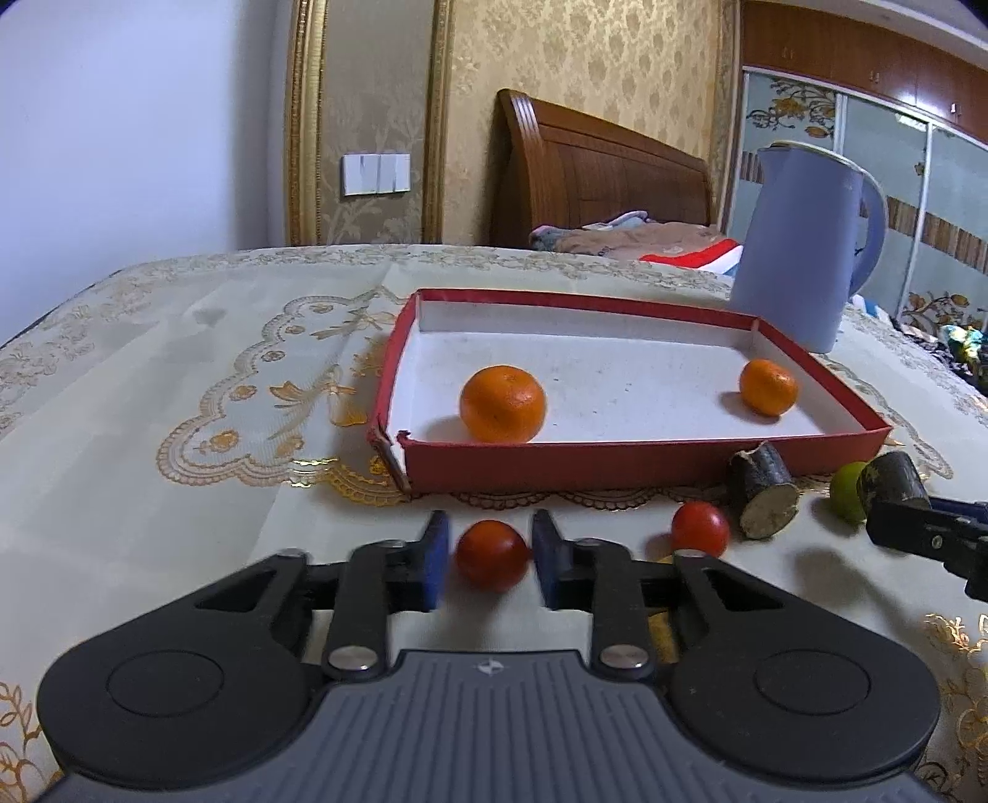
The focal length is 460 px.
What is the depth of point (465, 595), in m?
0.158
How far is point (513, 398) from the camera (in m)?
0.219
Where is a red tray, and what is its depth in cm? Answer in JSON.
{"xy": [640, 380], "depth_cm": 31.4}
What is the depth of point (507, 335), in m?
0.360
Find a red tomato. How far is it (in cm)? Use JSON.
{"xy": [492, 553], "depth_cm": 14.7}
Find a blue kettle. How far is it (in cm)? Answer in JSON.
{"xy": [797, 274], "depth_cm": 40.9}
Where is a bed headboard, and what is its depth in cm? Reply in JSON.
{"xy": [578, 168], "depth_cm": 131.9}
